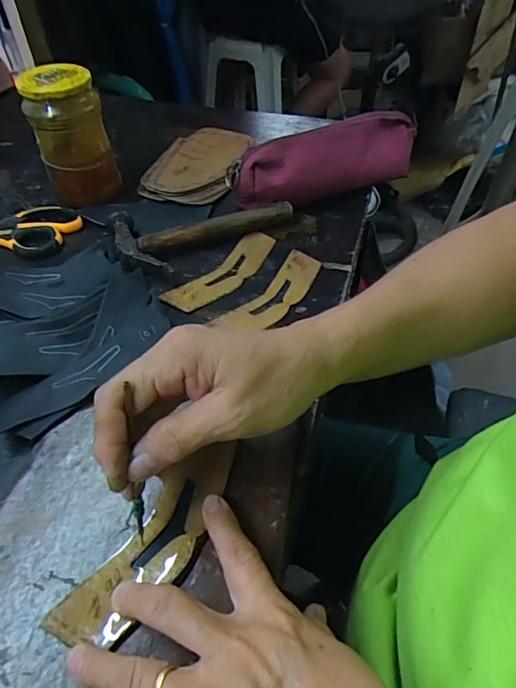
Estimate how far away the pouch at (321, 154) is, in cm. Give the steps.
Endpoints: (232, 187), (415, 135)
True span ~ 21.3 cm
Span in the image = sqrt((415 - 232)**2 + (187 - 135)**2) = 190 px
Focal length ~ 470 px
Depth = focal length * true span / span in the image = 470 * 21.3 / 190 = 52.7 cm
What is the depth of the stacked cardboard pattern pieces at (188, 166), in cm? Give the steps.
Endpoints: (138, 191), (254, 141)
True span ~ 16.0 cm
Span in the image = sqrt((254 - 138)**2 + (191 - 141)**2) = 126 px
Depth = focal length * true span / span in the image = 470 * 16.0 / 126 = 59.7 cm
